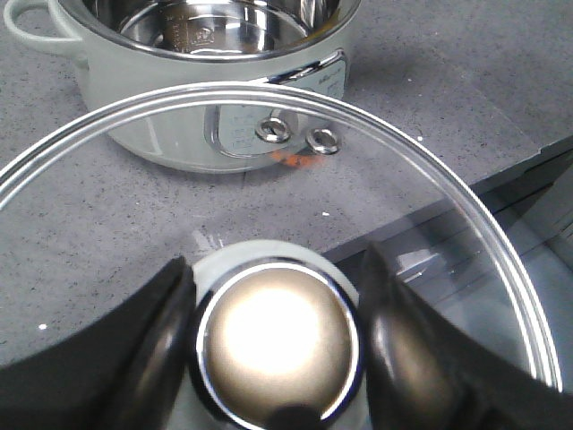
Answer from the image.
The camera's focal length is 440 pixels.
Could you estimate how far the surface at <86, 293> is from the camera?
Looking through the camera, the surface at <86, 293> is about 32.4 cm away.
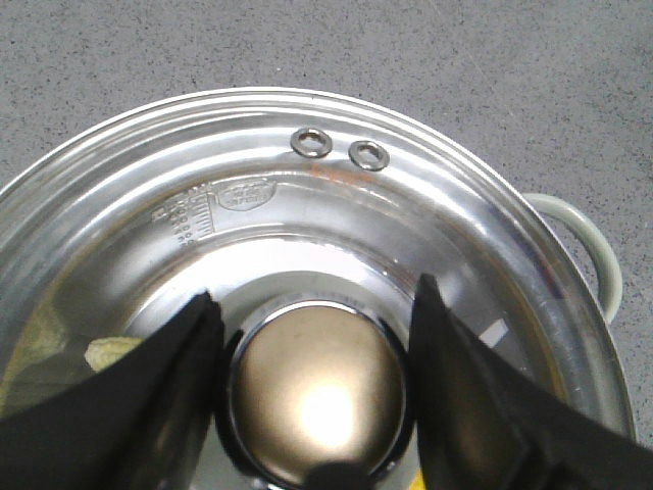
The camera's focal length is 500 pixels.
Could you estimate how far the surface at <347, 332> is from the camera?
Looking through the camera, the surface at <347, 332> is about 11.0 cm away.
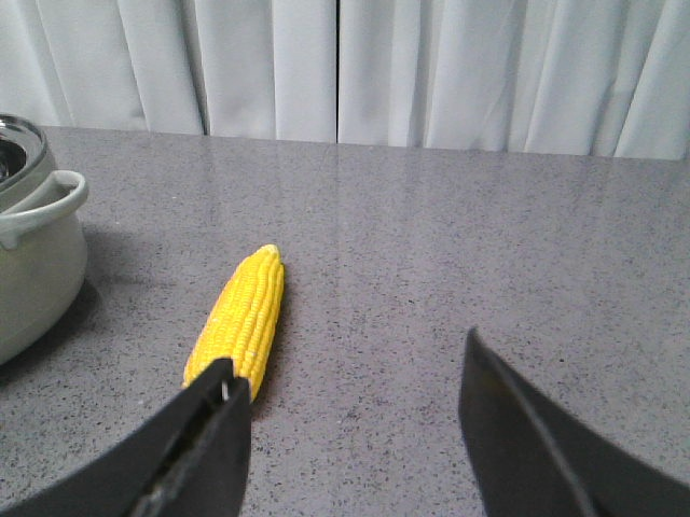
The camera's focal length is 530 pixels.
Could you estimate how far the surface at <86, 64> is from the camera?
Looking through the camera, the surface at <86, 64> is about 76.0 cm away.
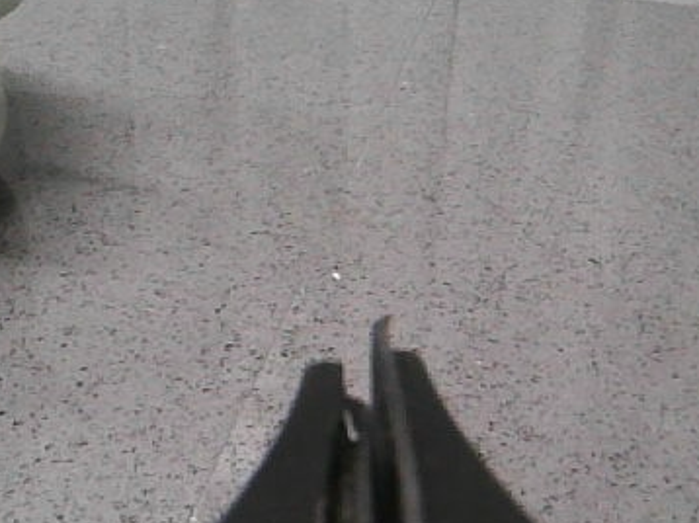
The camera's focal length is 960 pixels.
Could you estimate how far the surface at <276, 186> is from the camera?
Looking through the camera, the surface at <276, 186> is about 48.3 cm away.
